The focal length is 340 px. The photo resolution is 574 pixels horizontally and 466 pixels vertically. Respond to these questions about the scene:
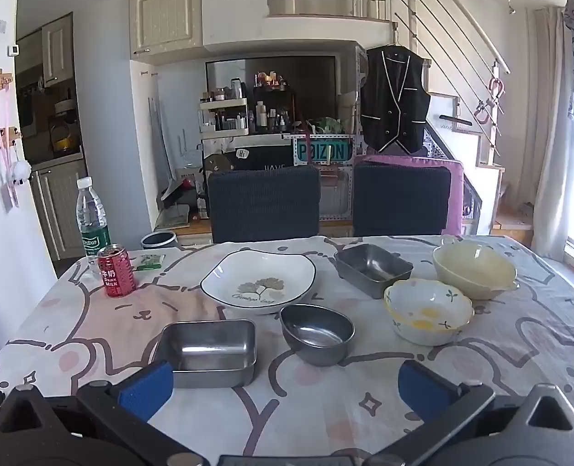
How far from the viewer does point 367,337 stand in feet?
1.64

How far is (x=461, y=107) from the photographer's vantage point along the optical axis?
211.1cm

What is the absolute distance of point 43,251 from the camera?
117.3 centimetres

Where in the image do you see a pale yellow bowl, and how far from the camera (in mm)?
[474, 270], 629 mm

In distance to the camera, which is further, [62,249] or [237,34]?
[62,249]

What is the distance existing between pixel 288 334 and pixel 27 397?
41.2 cm

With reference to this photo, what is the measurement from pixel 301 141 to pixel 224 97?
0.63m

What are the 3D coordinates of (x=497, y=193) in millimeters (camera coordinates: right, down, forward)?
(1665, -369, 2349)

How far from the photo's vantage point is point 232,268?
2.191 feet

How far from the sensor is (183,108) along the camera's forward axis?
8.509 feet

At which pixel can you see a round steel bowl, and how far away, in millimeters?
[316,334], 501 millimeters

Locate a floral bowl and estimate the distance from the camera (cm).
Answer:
[427, 311], 54.9 cm

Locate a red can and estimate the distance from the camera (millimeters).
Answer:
[116,270], 594 millimeters

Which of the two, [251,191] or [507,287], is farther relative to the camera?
[251,191]

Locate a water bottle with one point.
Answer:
[92,219]

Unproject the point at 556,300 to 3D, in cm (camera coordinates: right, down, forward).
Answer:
(57.4, 11.8, 55.0)

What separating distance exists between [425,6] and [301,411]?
2.52 metres

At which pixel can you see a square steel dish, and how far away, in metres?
(208, 351), 0.475 metres

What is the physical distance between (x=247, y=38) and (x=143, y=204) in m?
1.37

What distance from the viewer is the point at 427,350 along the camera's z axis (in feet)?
1.52

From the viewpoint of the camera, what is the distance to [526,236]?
2.47 meters

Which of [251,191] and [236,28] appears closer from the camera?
[251,191]

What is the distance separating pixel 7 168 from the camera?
938mm
